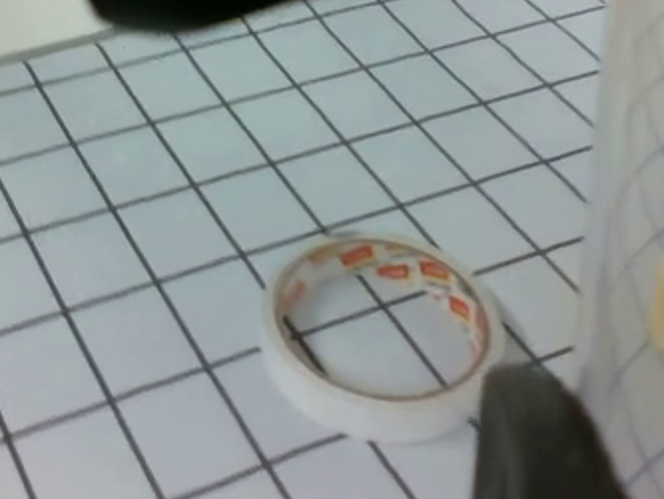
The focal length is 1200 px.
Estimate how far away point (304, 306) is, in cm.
48.5
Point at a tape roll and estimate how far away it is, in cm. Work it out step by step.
Position in the image: (365, 416)
Endpoints: (264, 330), (503, 348)
Span in pixels = sqrt((503 - 264)^2 + (348 - 330)^2) = 240 px
True span: about 8.9 cm
Distance = focal length * true span / span in pixels = 1200 * 8.9 / 240 = 44.5 cm
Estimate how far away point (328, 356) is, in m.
0.466
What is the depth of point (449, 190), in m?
0.540
